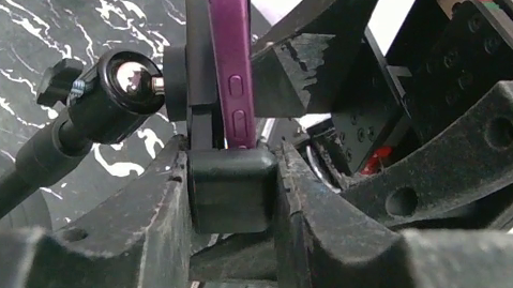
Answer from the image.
Determine whether the phone stand located at (106, 89) is positioned to the right of the gripper in the frame.

no

How far away from the viewer does the phone stand located at (106, 89) sit?

The depth is 17.6 cm.

